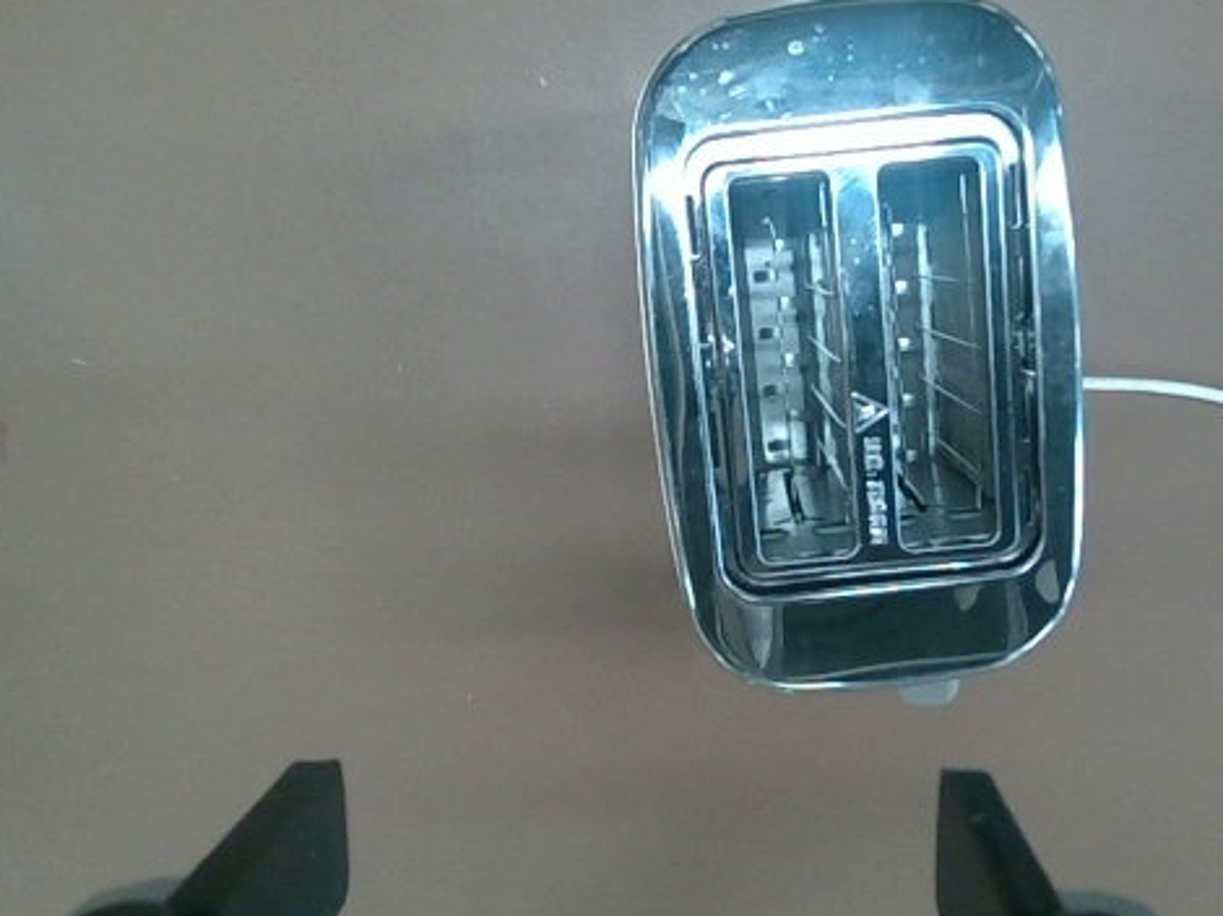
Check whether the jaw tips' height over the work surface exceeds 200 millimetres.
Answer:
yep
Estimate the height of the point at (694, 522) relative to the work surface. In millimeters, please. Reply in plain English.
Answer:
Measured up from the work surface, the point at (694, 522) is at 181 millimetres.
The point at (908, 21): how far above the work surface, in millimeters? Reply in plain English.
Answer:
Measured up from the work surface, the point at (908, 21) is at 181 millimetres.
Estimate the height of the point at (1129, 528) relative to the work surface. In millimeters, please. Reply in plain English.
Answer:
Relative to the work surface, the height of the point at (1129, 528) is 0 millimetres.
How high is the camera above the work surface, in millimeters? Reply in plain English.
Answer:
The lens's height over the work surface is 540 millimetres.
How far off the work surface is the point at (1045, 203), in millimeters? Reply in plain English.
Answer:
The point at (1045, 203) is 182 millimetres above the work surface.
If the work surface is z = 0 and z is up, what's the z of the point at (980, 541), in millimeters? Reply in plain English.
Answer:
Relative to the work surface, the height of the point at (980, 541) is 175 millimetres.
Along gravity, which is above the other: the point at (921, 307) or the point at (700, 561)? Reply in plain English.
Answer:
Of the point at (921, 307) and the point at (700, 561), the point at (700, 561) is higher.
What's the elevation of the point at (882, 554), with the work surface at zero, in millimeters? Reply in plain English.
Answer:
Relative to the work surface, the height of the point at (882, 554) is 180 millimetres.
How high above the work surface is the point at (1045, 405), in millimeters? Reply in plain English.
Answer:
Measured up from the work surface, the point at (1045, 405) is at 179 millimetres.
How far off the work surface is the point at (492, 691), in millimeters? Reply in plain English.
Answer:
Relative to the work surface, the height of the point at (492, 691) is 0 millimetres.
